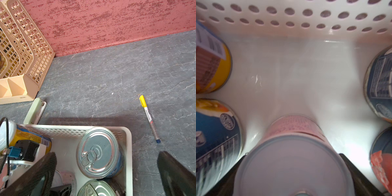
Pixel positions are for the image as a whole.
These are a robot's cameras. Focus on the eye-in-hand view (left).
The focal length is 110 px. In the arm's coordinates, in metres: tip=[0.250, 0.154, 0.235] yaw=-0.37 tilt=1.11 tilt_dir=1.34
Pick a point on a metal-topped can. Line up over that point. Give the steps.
Metal-topped can: at (103, 144)
Spot straight below the gripper: (125, 171)
Offset right in the picture ≈ -0.037 m
Offset up in the picture ≈ 0.041 m
Picture right, in the arm's axes = (cos(yaw), sin(yaw)) = (cos(-0.37), sin(-0.37)) = (0.932, -0.362)
Picture up, in the arm's axes = (-sin(yaw), cos(yaw)) = (0.362, 0.932)
Move = offset right × picture right + offset up × picture up = -0.037 × (0.932, -0.362) + 0.041 × (0.362, 0.932) = (-0.020, 0.052) m
Target = tip + move = (0.250, 0.154) + (-0.020, 0.052) = (0.230, 0.206) m
Length of the move = √((-0.020)² + 0.052²) = 0.056 m
Lined up to begin with (within 0.02 m)? 0.056 ≥ 0.02, so no
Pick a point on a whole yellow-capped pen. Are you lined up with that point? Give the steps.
Whole yellow-capped pen: at (149, 118)
Spot straight below the gripper: (125, 171)
Offset right in the picture ≈ 0.071 m
Offset up in the picture ≈ 0.124 m
Picture right, in the arm's axes = (cos(yaw), sin(yaw)) = (cos(-0.37), sin(-0.37)) = (0.932, -0.362)
Picture up, in the arm's axes = (-sin(yaw), cos(yaw)) = (0.362, 0.932)
Move = offset right × picture right + offset up × picture up = 0.071 × (0.932, -0.362) + 0.124 × (0.362, 0.932) = (0.111, 0.090) m
Target = tip + move = (0.250, 0.154) + (0.111, 0.090) = (0.361, 0.244) m
Length of the move = √(0.111² + 0.090²) = 0.143 m
Lined up (within 0.02 m)? 0.143 ≥ 0.02, so no
